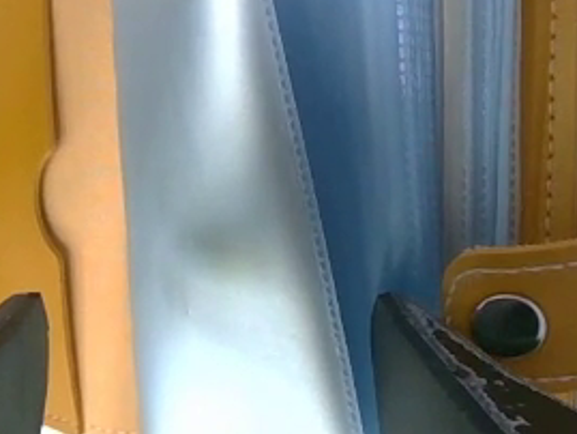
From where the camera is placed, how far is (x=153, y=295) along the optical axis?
0.166 m

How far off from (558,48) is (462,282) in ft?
0.132

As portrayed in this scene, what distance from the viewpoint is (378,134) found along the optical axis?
14.2 centimetres

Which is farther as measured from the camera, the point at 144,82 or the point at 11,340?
the point at 144,82

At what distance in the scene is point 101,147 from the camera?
18.4cm

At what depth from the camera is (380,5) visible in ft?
0.451

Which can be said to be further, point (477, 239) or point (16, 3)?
point (16, 3)

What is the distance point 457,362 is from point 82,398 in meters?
0.112

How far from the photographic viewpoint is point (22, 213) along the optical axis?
0.198m

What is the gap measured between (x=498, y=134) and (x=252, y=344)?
53 mm

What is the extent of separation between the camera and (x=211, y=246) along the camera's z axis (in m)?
0.155

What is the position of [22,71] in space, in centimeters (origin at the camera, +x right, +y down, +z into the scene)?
(-5.6, -3.0, 19.0)

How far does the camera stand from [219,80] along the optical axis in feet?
0.476

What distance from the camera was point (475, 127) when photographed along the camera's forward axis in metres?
0.141

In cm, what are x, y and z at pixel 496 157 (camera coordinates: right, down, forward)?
(3.1, -0.9, 14.2)

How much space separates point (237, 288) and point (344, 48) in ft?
0.143

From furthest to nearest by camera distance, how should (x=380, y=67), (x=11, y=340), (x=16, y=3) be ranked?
(x=16, y=3), (x=380, y=67), (x=11, y=340)

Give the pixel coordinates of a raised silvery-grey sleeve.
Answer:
[226, 241]
